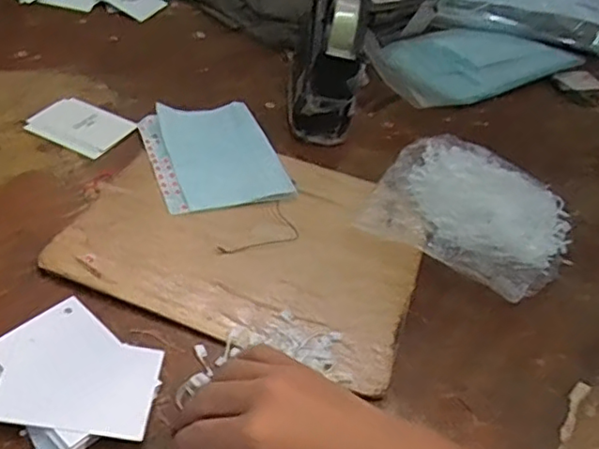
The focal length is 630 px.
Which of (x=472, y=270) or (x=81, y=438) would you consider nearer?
(x=81, y=438)

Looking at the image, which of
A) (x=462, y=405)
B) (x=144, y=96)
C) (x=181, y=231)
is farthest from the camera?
(x=144, y=96)

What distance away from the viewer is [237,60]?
2.569 ft

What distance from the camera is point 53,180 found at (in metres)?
0.564

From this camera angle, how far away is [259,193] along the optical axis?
0.587 metres

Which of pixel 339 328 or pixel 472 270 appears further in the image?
pixel 472 270

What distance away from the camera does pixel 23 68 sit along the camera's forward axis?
708mm

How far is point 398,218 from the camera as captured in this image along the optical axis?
574mm

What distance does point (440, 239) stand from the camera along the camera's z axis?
0.550 metres

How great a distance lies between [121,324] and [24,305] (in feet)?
0.246

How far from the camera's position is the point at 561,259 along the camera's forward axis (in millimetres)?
590

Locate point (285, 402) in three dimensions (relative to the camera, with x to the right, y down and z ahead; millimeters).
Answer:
(-8, 98, 345)

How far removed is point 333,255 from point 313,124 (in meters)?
0.189

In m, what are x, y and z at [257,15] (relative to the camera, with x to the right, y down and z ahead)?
(-0.058, -0.289, 0.869)

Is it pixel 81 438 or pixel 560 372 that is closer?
pixel 81 438

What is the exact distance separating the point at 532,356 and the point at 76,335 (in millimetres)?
347

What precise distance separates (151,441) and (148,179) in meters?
0.267

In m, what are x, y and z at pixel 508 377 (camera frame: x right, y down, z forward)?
(0.156, 0.115, 0.487)

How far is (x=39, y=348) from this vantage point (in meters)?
0.413

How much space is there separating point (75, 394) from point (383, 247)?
28.2cm

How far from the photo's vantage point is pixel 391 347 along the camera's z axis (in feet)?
1.578

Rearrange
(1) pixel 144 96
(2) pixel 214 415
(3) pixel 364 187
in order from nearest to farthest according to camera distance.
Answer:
(2) pixel 214 415 → (3) pixel 364 187 → (1) pixel 144 96

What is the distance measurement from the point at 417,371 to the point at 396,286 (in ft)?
0.273
